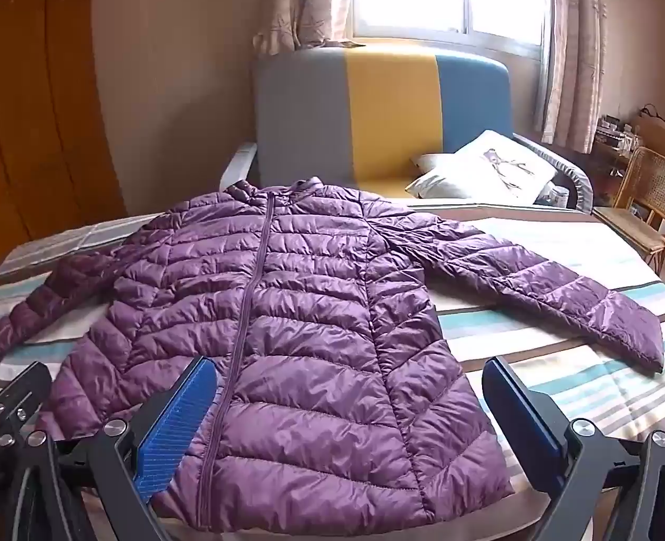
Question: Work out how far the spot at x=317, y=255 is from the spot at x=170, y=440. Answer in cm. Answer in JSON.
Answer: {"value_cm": 38.6}

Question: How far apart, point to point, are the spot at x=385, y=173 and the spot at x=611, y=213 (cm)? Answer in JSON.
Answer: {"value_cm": 103.0}

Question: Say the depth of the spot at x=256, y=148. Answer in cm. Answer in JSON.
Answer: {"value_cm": 115.4}

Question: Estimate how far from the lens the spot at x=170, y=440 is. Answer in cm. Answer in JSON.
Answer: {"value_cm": 7.9}

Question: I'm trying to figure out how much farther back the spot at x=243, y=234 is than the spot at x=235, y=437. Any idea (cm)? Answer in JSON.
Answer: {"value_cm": 27.9}

